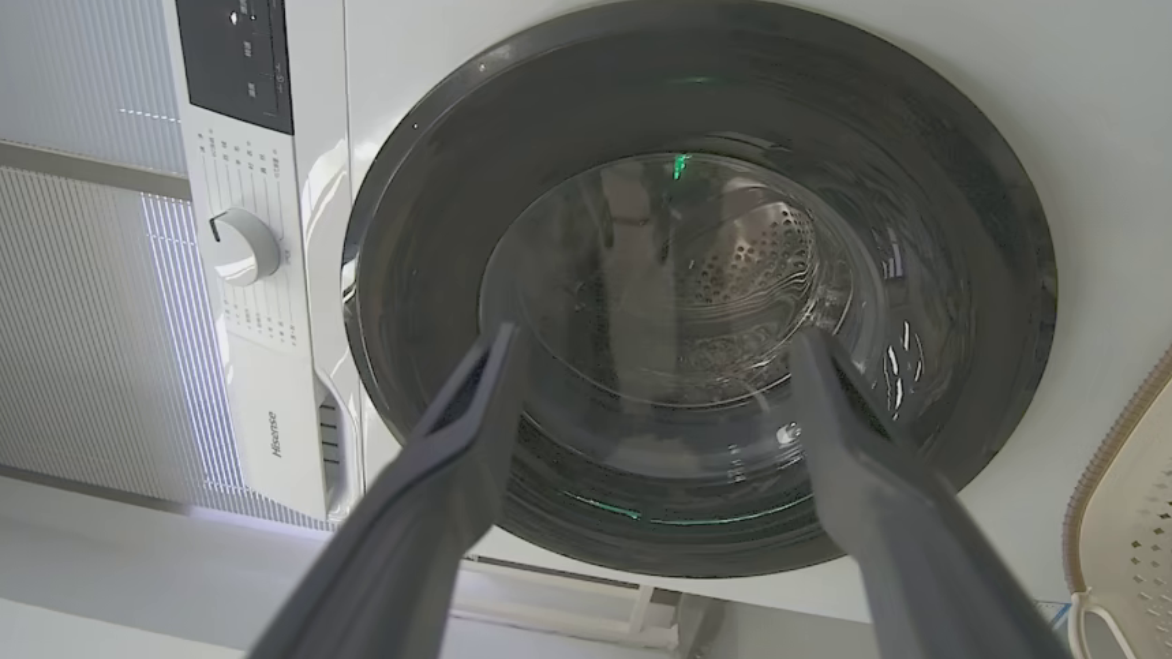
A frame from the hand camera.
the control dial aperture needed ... 0.05 meters
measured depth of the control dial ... 0.44 meters
